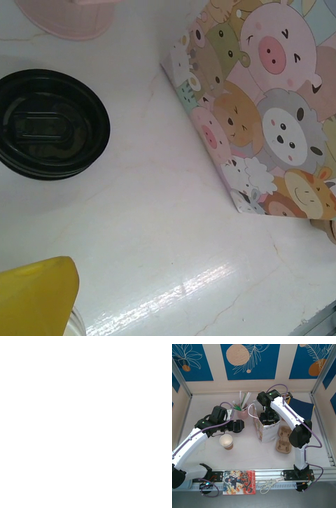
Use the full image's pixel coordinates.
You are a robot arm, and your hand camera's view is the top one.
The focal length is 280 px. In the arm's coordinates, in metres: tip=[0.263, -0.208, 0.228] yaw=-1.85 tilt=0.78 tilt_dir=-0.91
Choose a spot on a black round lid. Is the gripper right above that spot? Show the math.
Black round lid: pixel (47, 126)
Going straight down, the gripper lands at: (106, 232)
Gap right in the picture ≈ -0.058 m
Gap up in the picture ≈ 0.091 m
Picture right, in the arm's axes = (cos(yaw), sin(yaw)) = (cos(-1.85), sin(-1.85)) = (-0.276, -0.961)
Picture up, in the arm's axes = (-sin(yaw), cos(yaw)) = (0.961, -0.276)
Move = gap right × picture right + gap up × picture up = -0.058 × (-0.276, -0.961) + 0.091 × (0.961, -0.276) = (0.103, 0.031) m
Target = tip + move = (0.263, -0.208) + (0.103, 0.031) = (0.366, -0.177) m
Length of the move = √(0.103² + 0.031²) = 0.108 m
Lined up (within 0.02 m)? 0.108 ≥ 0.02, so no
